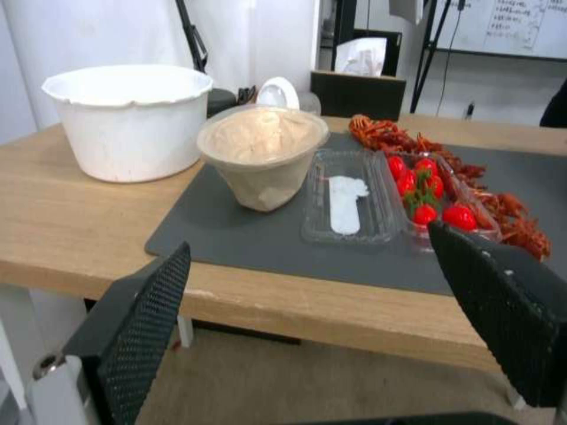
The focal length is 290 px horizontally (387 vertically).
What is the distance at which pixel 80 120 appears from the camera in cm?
35.9

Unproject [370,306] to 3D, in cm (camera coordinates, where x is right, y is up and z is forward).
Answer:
(7.8, -6.0, 25.4)

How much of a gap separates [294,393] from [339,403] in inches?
6.63

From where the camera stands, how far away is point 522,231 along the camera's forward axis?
0.304 m

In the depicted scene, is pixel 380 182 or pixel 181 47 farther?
pixel 181 47

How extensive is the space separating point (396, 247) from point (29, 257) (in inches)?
14.83

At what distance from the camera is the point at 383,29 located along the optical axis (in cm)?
247.2

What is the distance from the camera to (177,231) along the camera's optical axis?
1.069 ft

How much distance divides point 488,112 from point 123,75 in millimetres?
3125

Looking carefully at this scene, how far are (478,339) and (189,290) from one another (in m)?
0.241

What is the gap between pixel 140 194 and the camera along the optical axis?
1.271 feet

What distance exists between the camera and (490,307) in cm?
8.4

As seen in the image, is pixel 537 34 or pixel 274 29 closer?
pixel 274 29

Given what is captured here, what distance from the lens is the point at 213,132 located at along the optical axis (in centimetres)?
36.2

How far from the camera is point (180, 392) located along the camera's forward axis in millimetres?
1048

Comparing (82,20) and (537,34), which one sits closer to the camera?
(82,20)

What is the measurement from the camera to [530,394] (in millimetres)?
73

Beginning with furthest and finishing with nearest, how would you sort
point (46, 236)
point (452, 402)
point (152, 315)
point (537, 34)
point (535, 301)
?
1. point (537, 34)
2. point (452, 402)
3. point (46, 236)
4. point (152, 315)
5. point (535, 301)

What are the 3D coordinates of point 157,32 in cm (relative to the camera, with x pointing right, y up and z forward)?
(-35.9, 39.7, 82.6)

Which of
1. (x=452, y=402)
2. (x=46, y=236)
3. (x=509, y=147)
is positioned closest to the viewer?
(x=46, y=236)

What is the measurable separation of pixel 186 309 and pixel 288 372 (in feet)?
3.176

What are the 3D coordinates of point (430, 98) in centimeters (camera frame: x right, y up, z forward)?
(139.5, 82.6, 268.6)

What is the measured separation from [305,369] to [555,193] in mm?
924
